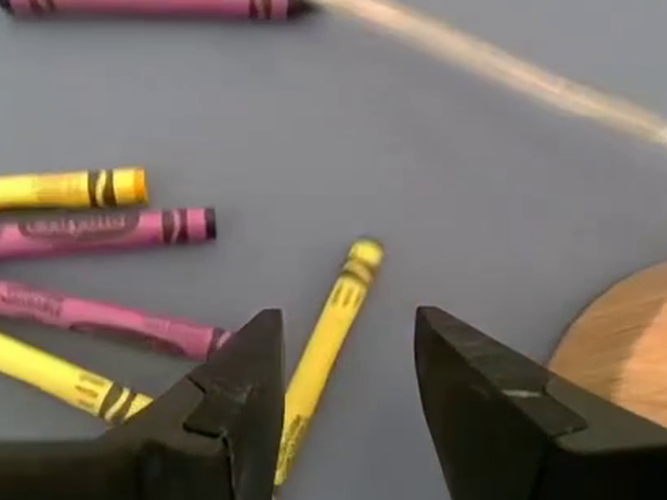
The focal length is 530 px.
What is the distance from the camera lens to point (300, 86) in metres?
0.155

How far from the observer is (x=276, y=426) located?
92 mm

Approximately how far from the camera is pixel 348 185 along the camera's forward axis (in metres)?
0.152

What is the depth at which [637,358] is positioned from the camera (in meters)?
0.126

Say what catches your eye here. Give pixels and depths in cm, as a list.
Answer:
- half-hidden yellow crayon (329, 342): 13.6 cm

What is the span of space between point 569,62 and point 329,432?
140mm

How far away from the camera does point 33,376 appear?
119 mm

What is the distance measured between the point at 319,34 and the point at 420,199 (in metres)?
0.059

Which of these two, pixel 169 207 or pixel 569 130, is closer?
pixel 169 207

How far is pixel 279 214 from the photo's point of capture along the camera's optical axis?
14.6 cm

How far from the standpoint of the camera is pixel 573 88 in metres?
0.176

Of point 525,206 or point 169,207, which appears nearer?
point 169,207

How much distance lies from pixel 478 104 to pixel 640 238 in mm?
65

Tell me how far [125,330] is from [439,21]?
133 mm

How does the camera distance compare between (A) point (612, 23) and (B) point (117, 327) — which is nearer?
(B) point (117, 327)

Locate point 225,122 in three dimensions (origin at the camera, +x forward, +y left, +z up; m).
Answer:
(0.148, 0.031, 0.036)

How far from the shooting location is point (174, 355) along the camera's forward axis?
0.432 feet

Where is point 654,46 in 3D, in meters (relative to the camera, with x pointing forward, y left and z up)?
(0.187, -0.109, 0.070)
